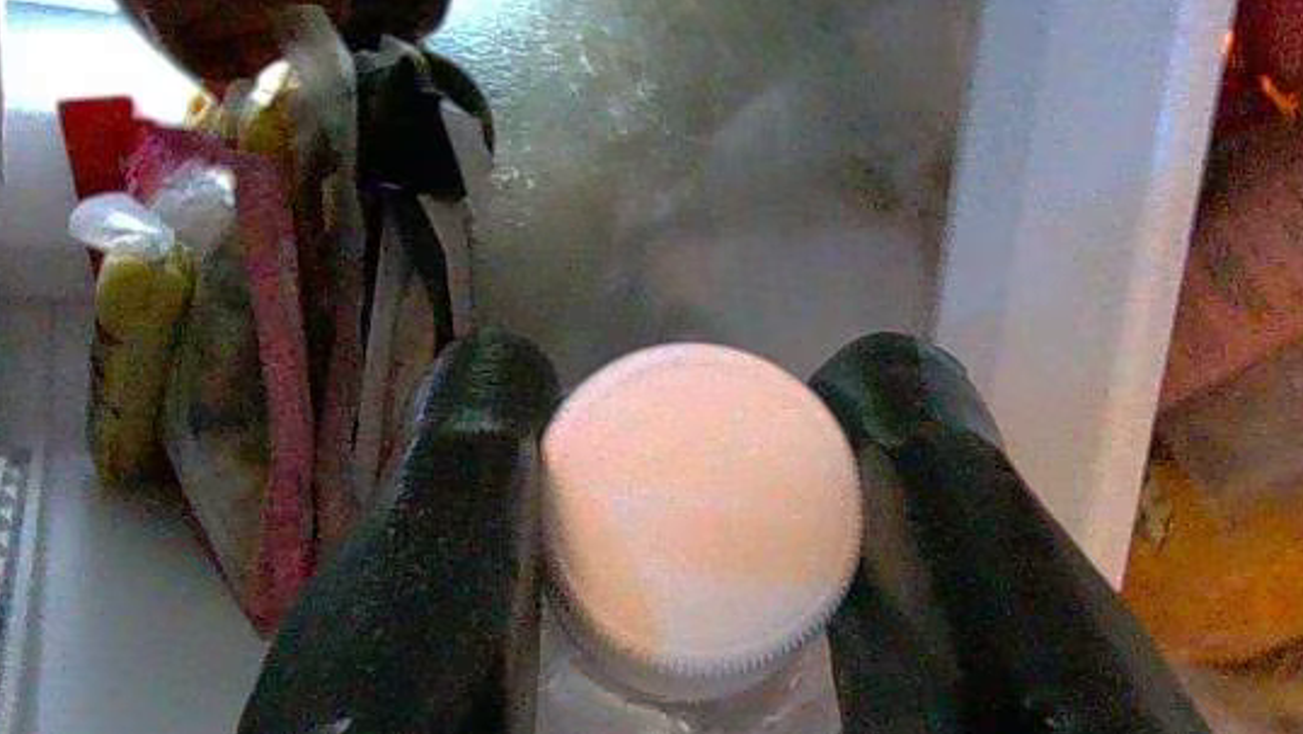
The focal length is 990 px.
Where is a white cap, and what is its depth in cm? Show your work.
Location: (701, 483)
Opposite edges: (698, 344), (709, 695)
Size in pixels = sqrt((709 - 698)^2 + (695 - 344)^2) = 351 px
True size: about 3.0 cm
Depth = focal length * true size / size in pixels = 990 * 3.0 / 351 = 8.5 cm
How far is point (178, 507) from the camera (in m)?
0.413
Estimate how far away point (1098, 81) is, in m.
0.110
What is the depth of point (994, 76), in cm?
12.1
